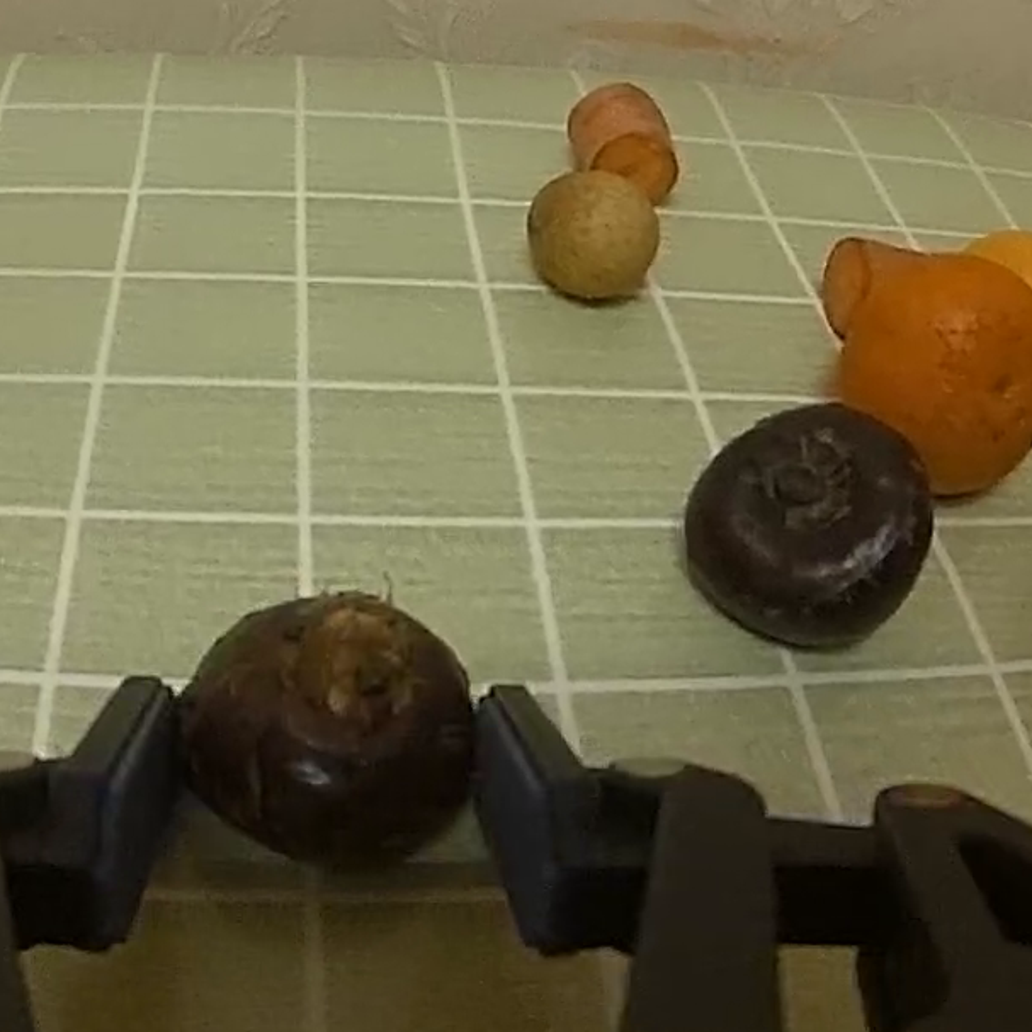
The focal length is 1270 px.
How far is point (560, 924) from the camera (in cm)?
10.3
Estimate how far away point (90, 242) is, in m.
0.267
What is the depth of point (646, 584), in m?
0.200
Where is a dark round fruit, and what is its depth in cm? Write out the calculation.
Location: (328, 720)
Edges: (328, 595), (328, 862)
Size in the image = 862 - 595 = 267 px
Actual size ≈ 3.1 cm
Distance from the camera = focal length × actual size / size in the image = 1270 × 3.1 / 267 = 14.7 cm
